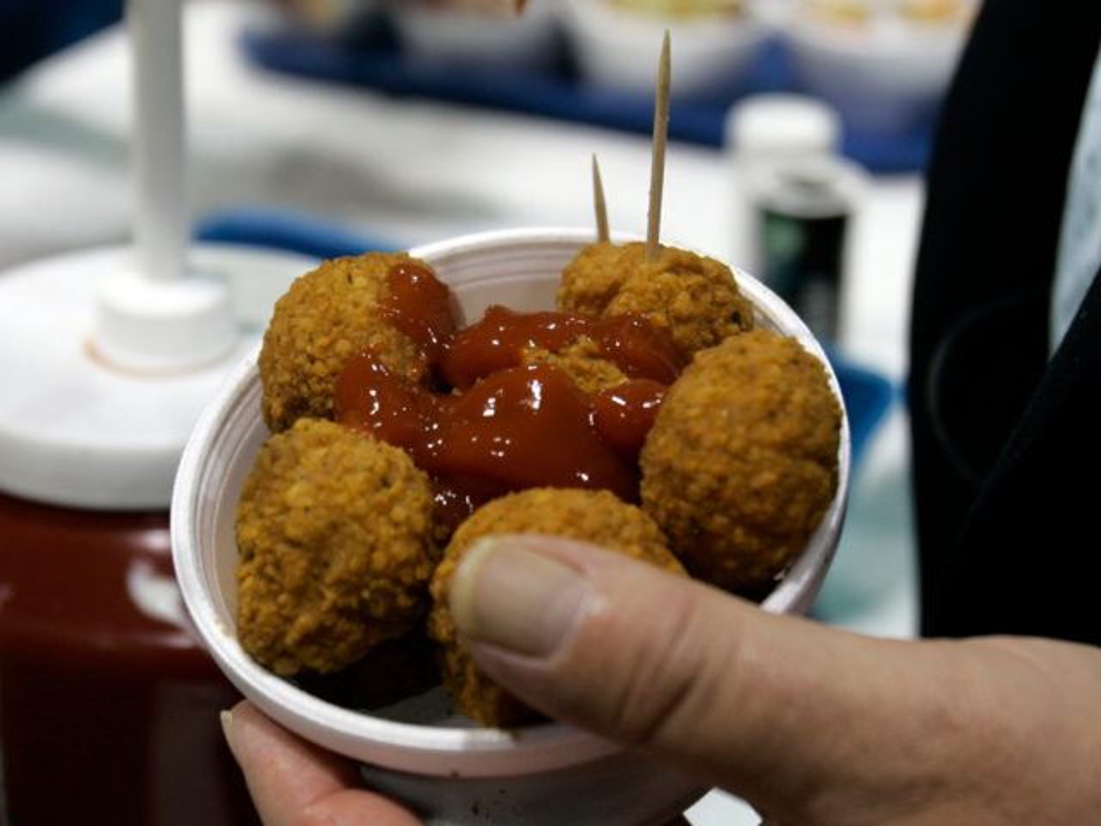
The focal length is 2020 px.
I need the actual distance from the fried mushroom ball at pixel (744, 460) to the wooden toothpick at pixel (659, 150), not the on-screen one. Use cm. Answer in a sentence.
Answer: It comes to 5.9 cm.
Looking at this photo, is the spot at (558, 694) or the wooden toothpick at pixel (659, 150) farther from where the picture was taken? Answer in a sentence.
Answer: The wooden toothpick at pixel (659, 150) is further.
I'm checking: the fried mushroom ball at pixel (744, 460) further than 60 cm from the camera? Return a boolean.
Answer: false
